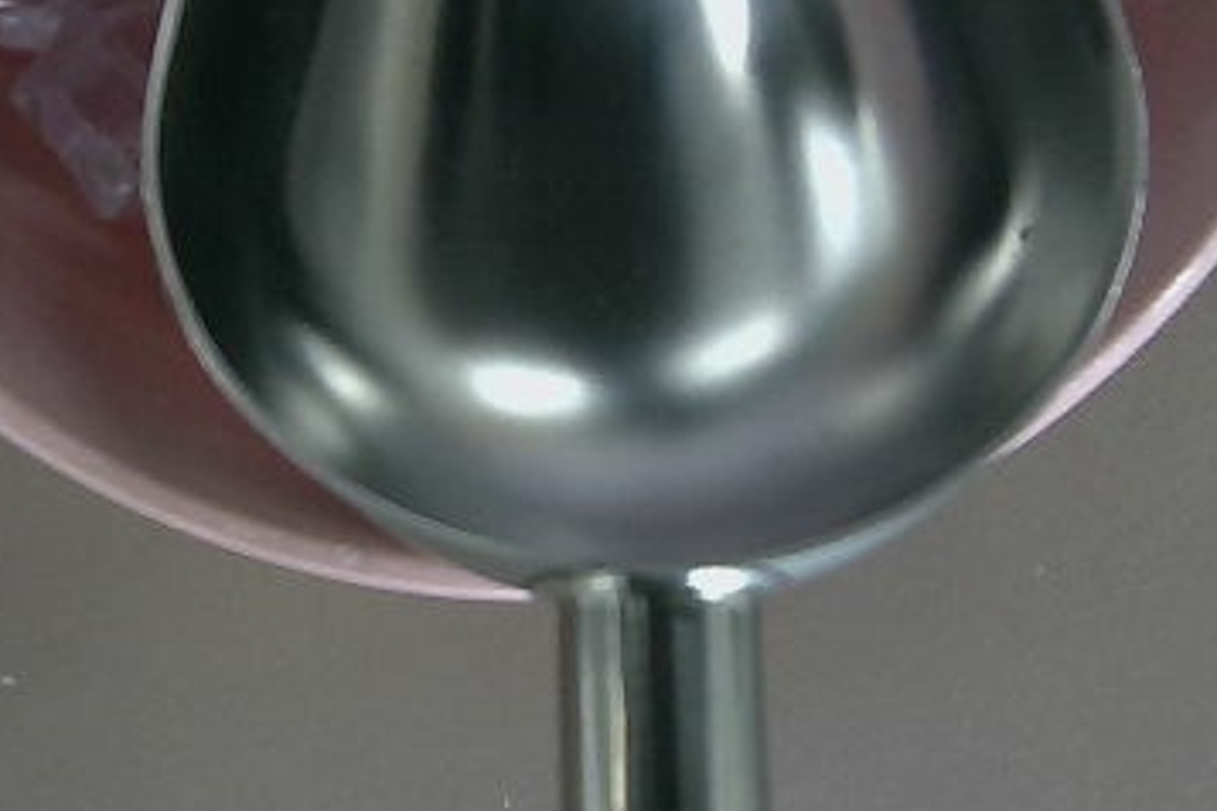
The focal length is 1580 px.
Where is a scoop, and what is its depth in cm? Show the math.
Location: (639, 212)
Edges: (283, 450), (1106, 308)
Span in the image = sqrt((1106 - 283)**2 + (450 - 308)**2) = 835 px
Actual span ~ 7.6 cm
Distance from the camera = focal length * actual span / span in the image = 1580 * 7.6 / 835 = 14.4 cm
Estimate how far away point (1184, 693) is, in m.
0.286
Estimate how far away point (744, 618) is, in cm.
12.3
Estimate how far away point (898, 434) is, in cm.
13.7
